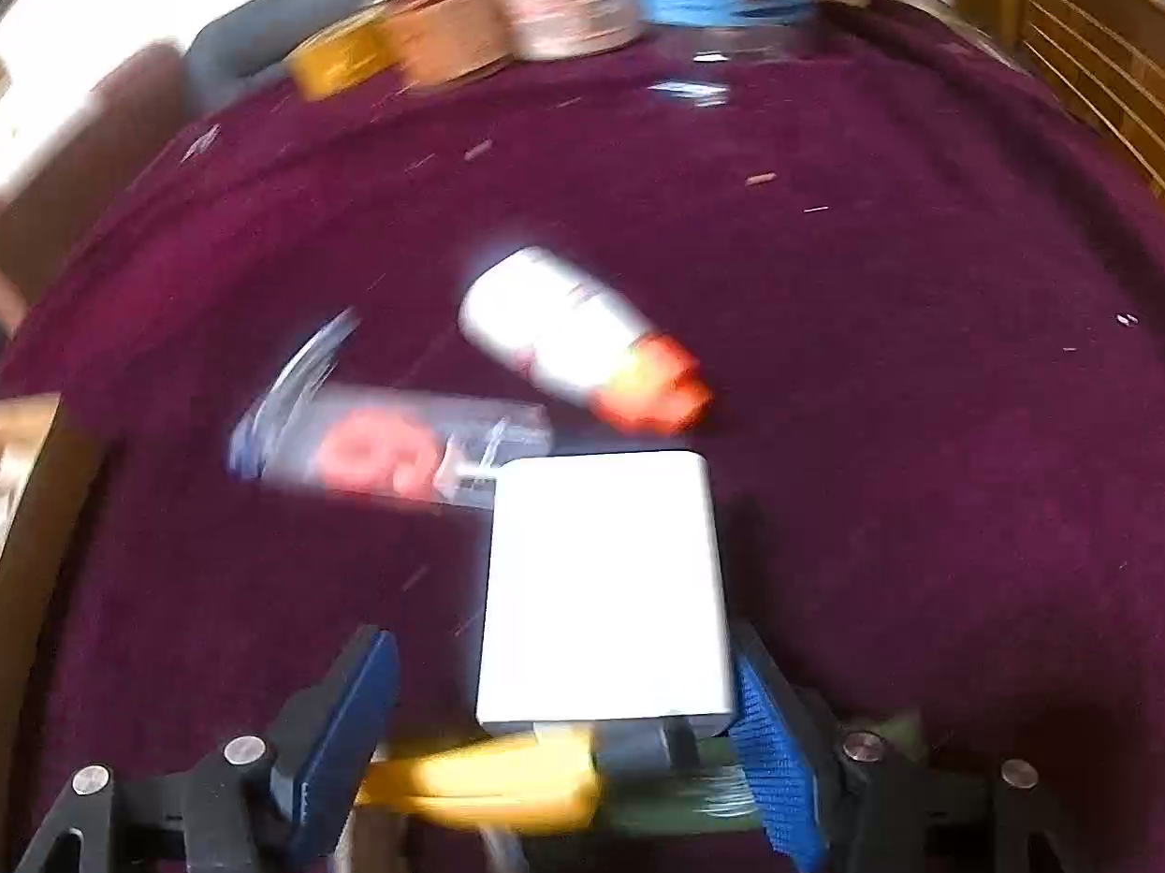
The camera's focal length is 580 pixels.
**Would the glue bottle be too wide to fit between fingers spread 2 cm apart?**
yes

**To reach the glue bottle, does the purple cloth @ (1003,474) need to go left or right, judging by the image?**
left

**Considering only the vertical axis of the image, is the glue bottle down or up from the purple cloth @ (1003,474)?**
up

